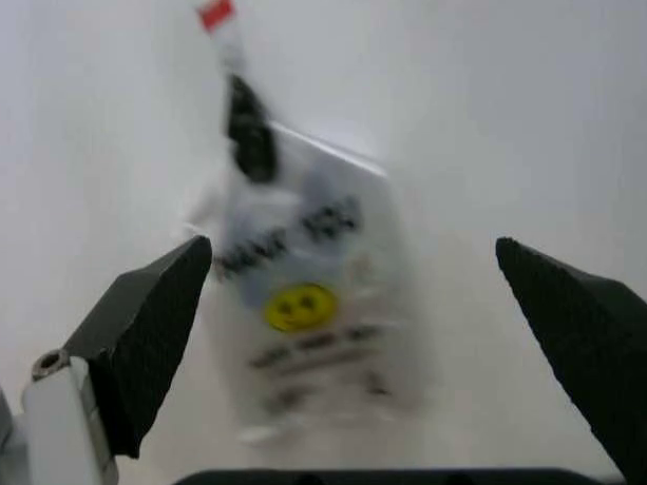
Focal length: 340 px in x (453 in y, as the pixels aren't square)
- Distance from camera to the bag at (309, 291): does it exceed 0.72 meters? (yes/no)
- no
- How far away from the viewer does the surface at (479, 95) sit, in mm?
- It's about 416 millimeters away.
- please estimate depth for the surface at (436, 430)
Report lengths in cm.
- It's 53.3 centimeters away.
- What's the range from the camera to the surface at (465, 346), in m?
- Maybe 0.491 meters.
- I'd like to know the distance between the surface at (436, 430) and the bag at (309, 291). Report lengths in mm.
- 258 millimeters
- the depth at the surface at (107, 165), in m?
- The camera is 0.561 meters from the surface at (107, 165).
